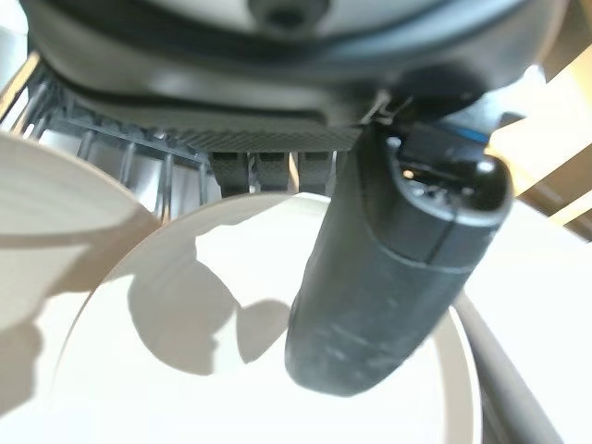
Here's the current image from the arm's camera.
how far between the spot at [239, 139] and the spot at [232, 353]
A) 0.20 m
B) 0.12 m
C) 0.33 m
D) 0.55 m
B
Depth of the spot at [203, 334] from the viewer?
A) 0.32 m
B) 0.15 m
B
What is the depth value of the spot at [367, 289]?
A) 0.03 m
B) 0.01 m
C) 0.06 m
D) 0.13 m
C
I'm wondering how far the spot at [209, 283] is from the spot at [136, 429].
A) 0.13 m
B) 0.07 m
B
